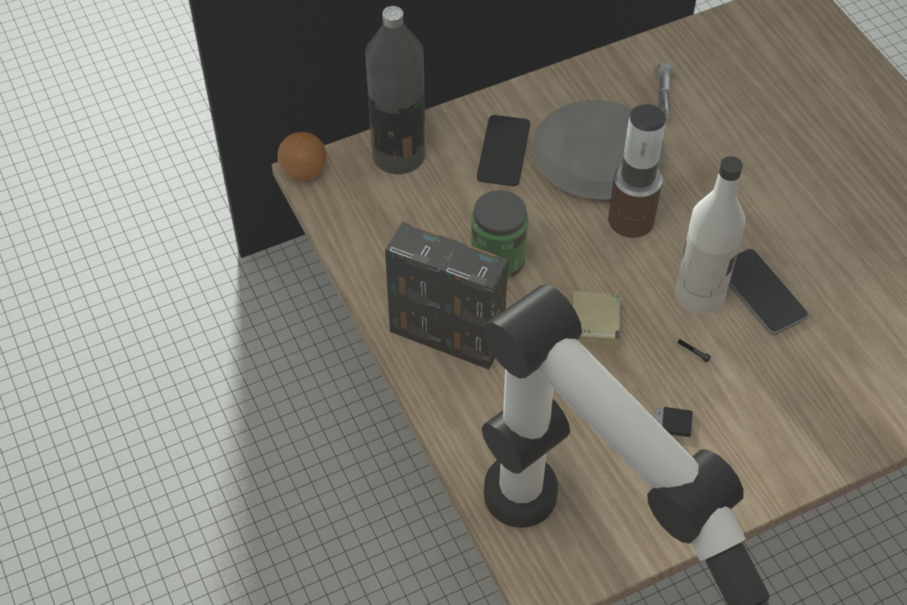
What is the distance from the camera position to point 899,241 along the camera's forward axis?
7.368ft

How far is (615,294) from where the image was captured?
2150 millimetres

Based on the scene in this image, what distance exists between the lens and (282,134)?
277.6cm

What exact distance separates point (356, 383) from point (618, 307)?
0.835 m

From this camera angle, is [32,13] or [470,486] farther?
[32,13]

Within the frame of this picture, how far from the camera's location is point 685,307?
2.167m

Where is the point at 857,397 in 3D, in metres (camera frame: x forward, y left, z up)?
(2.079, -0.588, -0.139)

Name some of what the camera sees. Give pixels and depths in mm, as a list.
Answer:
- bottle [396,95]: 2174 mm

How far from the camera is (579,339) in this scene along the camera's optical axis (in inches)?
83.27

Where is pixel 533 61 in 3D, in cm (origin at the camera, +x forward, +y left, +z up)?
(295.2, -16.5, 49.7)

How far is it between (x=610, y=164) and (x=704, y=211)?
351 mm

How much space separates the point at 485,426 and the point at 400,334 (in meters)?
0.351

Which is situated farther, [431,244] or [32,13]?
[32,13]

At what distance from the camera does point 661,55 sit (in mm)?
2481

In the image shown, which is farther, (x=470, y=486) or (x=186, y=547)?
(x=186, y=547)

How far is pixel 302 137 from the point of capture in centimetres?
227.4

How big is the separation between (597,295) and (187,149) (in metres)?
1.354

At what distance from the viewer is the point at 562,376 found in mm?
1639
